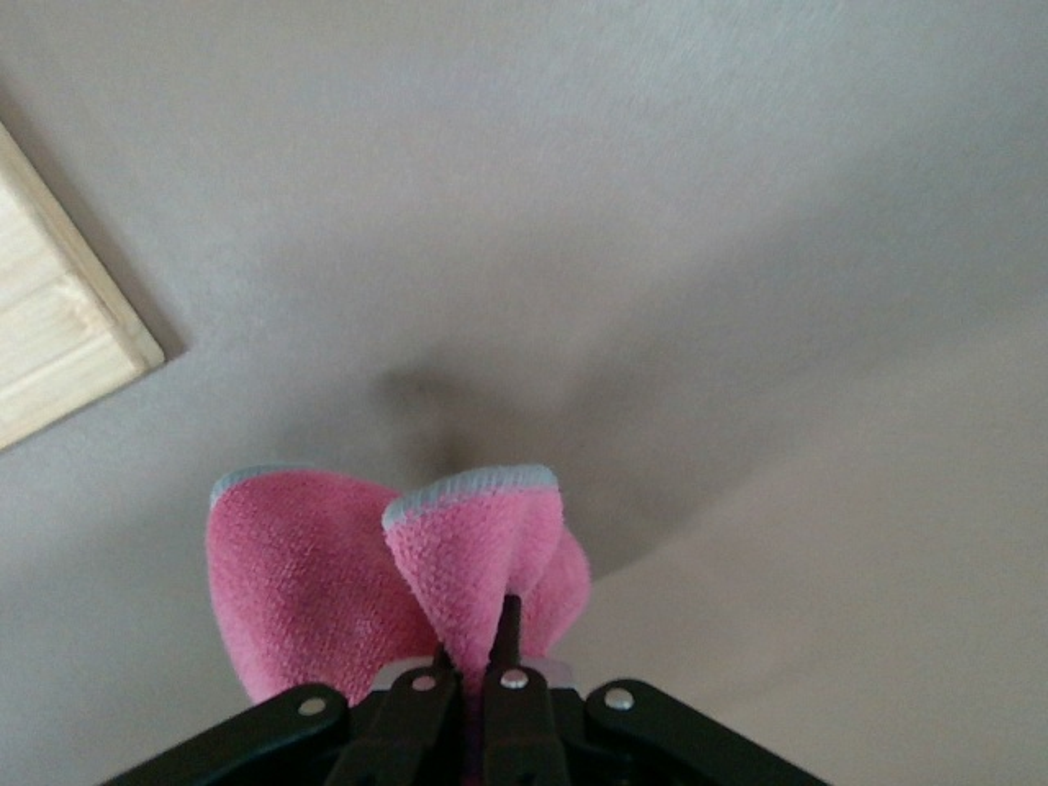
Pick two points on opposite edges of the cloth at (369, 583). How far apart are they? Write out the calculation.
Real size ≈ 10.7 cm
Endpoints: (210, 585), (588, 582)
Size in pixels = √((588 - 210)² + (585 - 582)²) = 378 px
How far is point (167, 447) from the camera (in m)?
0.243
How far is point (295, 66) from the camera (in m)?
0.198
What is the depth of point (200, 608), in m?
0.268
